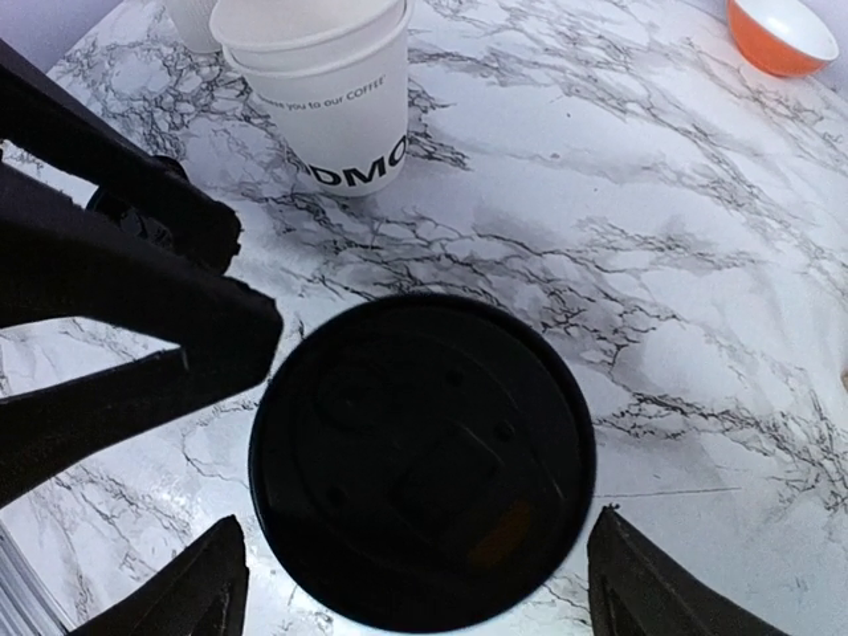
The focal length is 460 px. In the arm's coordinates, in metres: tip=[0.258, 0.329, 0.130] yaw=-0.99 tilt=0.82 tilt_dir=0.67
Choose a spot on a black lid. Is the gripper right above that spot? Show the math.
Black lid: pixel (422, 443)
Going straight down, the gripper lands at: (418, 545)
Gap right in the image ≈ 0.001 m
Gap up in the image ≈ 0.024 m
Image right, in the arm's axes = (cos(yaw), sin(yaw)) = (cos(-0.99), sin(-0.99)) = (0.549, -0.836)
Image up, in the arm's axes = (-sin(yaw), cos(yaw)) = (0.836, 0.549)
Move = gap right × image right + gap up × image up = 0.001 × (0.549, -0.836) + 0.024 × (0.836, 0.549) = (0.021, 0.012) m
Goal = tip + move = (0.258, 0.329) + (0.021, 0.012) = (0.279, 0.341) m
Distance to move = √(0.021² + 0.012²) = 0.024 m
Lined up (within 0.02 m)? 0.024 ≥ 0.02, so no
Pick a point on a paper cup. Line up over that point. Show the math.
Paper cup: pixel (339, 113)
Going straight down, the gripper lands at: (418, 545)
Gap right in the image ≈ -0.036 m
Gap up in the image ≈ 0.166 m
Image right, in the arm's axes = (cos(yaw), sin(yaw)) = (cos(-0.99), sin(-0.99)) = (0.549, -0.836)
Image up, in the arm's axes = (-sin(yaw), cos(yaw)) = (0.836, 0.549)
Move = gap right × image right + gap up × image up = -0.036 × (0.549, -0.836) + 0.166 × (0.836, 0.549) = (0.119, 0.121) m
Goal = tip + move = (0.258, 0.329) + (0.119, 0.121) = (0.377, 0.450) m
Distance to move = √(0.119² + 0.121²) = 0.170 m
Lined up before moving (within 0.02 m)? 0.170 ≥ 0.02, so no
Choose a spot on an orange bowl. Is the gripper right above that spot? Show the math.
Orange bowl: pixel (773, 49)
Going straight down, the gripper lands at: (418, 545)
Gap right in the image ≈ 0.290 m
Gap up in the image ≈ 0.304 m
Image right, in the arm's axes = (cos(yaw), sin(yaw)) = (cos(-0.99), sin(-0.99)) = (0.549, -0.836)
Image up, in the arm's axes = (-sin(yaw), cos(yaw)) = (0.836, 0.549)
Move = gap right × image right + gap up × image up = 0.290 × (0.549, -0.836) + 0.304 × (0.836, 0.549) = (0.413, -0.076) m
Goal = tip + move = (0.258, 0.329) + (0.413, -0.076) = (0.671, 0.253) m
Distance to move = √(0.413² + (-0.076)²) = 0.420 m
Lined up (within 0.02 m)? 0.420 ≥ 0.02, so no
